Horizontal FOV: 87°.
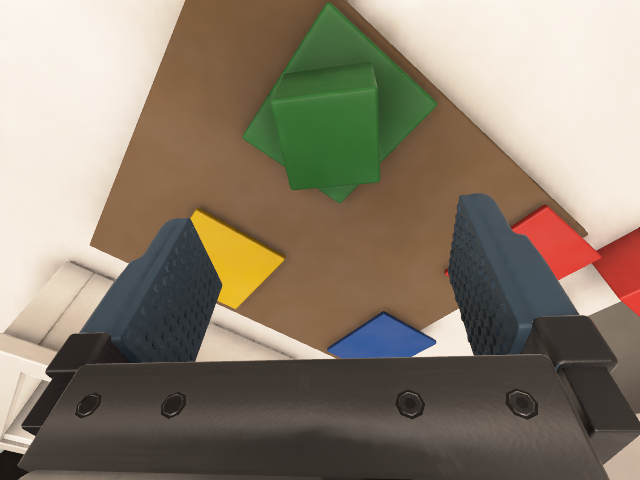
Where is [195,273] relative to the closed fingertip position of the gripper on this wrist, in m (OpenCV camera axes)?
(-0.048, 0.010, -0.005)

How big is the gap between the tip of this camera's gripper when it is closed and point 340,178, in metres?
0.080

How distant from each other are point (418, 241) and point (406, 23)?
16.6 centimetres

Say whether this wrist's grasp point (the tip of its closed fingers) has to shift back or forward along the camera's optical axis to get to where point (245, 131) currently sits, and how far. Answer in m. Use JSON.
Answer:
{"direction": "forward", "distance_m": 0.105}

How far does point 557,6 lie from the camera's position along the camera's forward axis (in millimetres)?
205

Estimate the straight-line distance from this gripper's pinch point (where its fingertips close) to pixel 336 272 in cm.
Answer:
20.4

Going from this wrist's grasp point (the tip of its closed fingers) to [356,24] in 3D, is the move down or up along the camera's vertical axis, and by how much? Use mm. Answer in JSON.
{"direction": "up", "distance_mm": 127}

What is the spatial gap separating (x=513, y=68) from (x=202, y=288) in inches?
9.52

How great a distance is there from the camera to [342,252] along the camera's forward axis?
1.032 ft

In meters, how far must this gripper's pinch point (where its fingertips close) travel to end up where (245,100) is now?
0.146

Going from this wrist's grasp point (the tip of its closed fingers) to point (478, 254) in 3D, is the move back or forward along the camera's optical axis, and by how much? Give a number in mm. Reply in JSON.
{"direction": "back", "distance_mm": 34}

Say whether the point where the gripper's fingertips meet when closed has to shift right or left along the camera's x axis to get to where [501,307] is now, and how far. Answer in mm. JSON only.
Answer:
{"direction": "right", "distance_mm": 42}

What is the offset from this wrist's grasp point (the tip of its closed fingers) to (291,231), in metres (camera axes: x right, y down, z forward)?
(-0.027, -0.010, 0.170)

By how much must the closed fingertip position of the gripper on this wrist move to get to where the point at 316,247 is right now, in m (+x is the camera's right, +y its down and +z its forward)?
(-0.005, 0.005, 0.181)

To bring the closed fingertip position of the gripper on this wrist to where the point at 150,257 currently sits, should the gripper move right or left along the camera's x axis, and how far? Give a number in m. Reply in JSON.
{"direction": "left", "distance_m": 0.056}

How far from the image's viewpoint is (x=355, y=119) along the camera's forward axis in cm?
17.7

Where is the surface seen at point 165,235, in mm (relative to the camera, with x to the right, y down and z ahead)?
(-53, -2, 117)

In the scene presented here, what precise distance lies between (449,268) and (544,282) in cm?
5.1

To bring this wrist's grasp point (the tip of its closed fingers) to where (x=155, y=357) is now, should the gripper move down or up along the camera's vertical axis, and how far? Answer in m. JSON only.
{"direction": "down", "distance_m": 0.032}

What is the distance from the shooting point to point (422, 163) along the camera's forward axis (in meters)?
0.251
